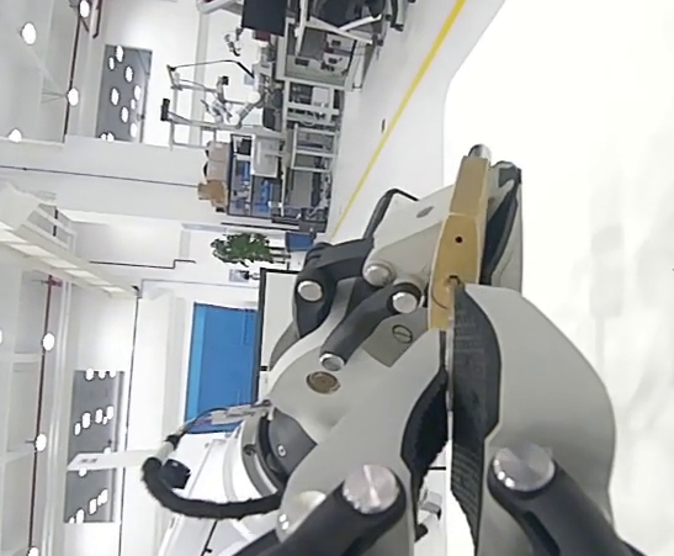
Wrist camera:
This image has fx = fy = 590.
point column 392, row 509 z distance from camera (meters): 0.08
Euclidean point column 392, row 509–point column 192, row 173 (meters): 5.56
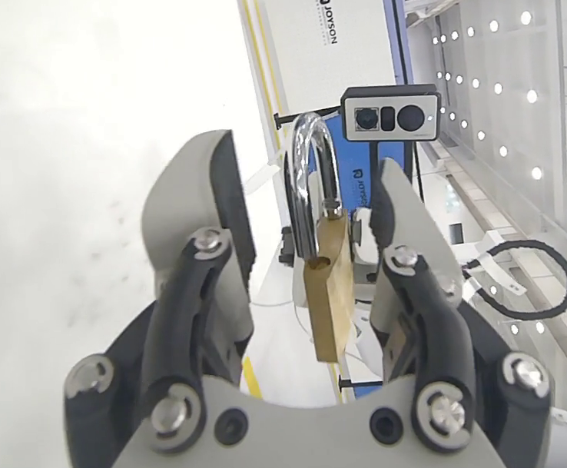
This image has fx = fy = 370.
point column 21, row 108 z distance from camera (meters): 0.20
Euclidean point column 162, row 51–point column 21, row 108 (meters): 0.17
